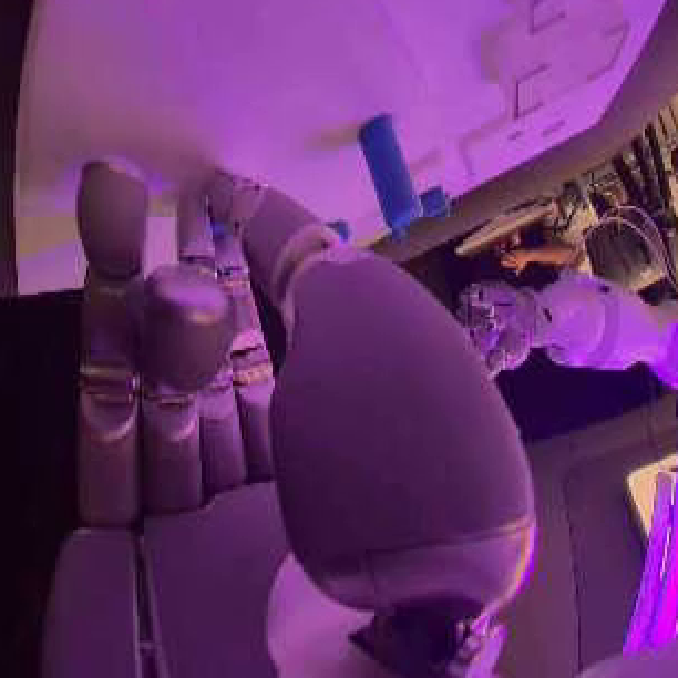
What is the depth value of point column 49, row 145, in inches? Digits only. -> 2.0
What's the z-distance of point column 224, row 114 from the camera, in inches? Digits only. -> 3.2
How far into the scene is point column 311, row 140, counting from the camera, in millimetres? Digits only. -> 116
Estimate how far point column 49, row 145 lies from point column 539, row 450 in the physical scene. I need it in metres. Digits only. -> 3.016
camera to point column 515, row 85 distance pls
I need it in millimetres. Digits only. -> 105
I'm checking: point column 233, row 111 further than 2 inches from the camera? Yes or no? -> Yes.
